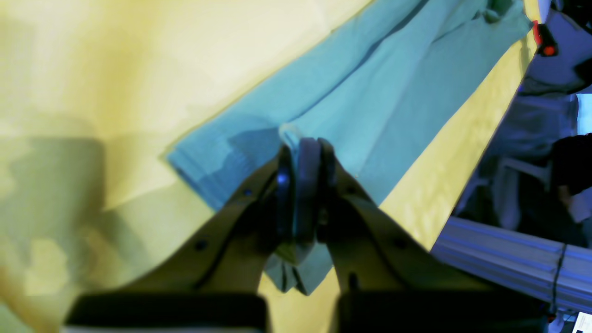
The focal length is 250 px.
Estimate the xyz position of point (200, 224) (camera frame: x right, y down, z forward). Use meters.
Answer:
(-0.054, 0.030, 0.134)

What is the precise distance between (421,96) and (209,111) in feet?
0.725

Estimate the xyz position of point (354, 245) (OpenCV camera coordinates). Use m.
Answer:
(0.017, 0.024, 0.079)

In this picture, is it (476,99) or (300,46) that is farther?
(476,99)

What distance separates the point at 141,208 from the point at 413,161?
24.5cm

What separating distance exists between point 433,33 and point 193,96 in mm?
248

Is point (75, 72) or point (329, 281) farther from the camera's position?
point (329, 281)

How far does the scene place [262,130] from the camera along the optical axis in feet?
0.496

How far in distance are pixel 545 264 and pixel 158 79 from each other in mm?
457

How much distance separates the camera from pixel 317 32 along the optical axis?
17.3cm

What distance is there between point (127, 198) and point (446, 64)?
1.076 ft

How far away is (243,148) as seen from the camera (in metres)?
0.145

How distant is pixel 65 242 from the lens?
101mm

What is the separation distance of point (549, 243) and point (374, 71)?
1.127ft

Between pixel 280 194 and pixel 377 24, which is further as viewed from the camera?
pixel 377 24

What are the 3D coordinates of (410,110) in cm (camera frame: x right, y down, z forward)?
(11.1, -5.9, 25.3)

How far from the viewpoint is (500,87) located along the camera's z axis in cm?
41.1

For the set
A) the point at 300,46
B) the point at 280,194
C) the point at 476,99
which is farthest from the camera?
the point at 476,99

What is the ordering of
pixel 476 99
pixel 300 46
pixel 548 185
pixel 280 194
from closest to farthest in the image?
pixel 280 194
pixel 300 46
pixel 476 99
pixel 548 185

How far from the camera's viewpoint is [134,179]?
0.115 m

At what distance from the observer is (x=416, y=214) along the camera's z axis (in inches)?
11.21

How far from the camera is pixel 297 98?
0.542ft

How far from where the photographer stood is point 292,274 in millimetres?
169
